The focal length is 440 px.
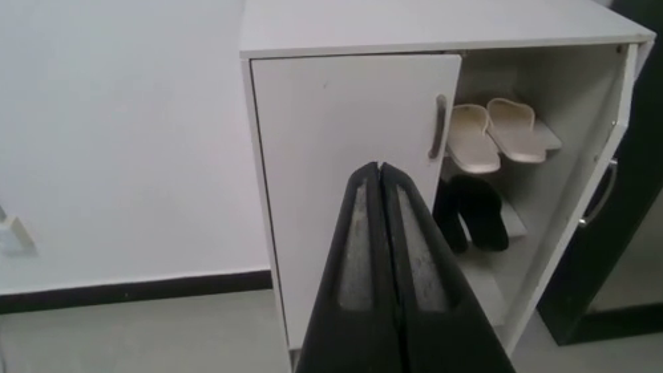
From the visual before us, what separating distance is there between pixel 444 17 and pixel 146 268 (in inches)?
35.55

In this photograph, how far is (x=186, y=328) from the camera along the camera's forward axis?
1.083 meters

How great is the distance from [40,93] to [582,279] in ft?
3.736

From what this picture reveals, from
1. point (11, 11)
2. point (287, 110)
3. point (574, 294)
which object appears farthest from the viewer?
point (574, 294)

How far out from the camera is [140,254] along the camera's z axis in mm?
1049

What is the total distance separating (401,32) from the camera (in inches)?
20.27

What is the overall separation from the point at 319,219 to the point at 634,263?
2.196 ft

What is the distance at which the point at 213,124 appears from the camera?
856 millimetres

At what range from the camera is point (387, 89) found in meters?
0.522

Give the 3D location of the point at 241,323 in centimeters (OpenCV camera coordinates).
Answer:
(-22.8, 34.6, 109.4)

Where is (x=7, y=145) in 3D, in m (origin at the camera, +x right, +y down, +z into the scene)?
(-0.616, -0.078, 0.839)

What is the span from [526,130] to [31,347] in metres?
1.212

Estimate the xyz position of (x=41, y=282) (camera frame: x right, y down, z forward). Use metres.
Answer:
(-0.708, 0.235, 1.070)

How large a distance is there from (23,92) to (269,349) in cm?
73.5

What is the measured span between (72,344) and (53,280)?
16.2 cm

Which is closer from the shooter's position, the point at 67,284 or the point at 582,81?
the point at 582,81

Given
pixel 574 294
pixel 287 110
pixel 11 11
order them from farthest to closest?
pixel 574 294 → pixel 11 11 → pixel 287 110

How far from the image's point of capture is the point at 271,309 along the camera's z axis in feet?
3.651

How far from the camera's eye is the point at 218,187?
0.953 meters

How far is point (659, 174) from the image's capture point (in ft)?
2.333

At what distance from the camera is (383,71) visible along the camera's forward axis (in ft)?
1.663

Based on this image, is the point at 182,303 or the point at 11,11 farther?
the point at 182,303
